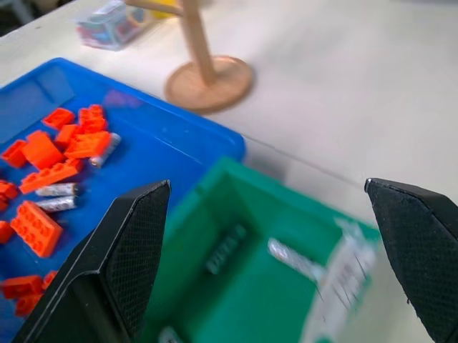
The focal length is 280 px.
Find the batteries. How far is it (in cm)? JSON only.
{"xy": [58, 189], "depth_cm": 30.5}
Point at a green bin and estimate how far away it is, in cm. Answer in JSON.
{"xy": [236, 301], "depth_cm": 21.2}
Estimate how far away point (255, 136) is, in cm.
33.3
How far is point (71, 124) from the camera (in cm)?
36.8
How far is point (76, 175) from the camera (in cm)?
32.8
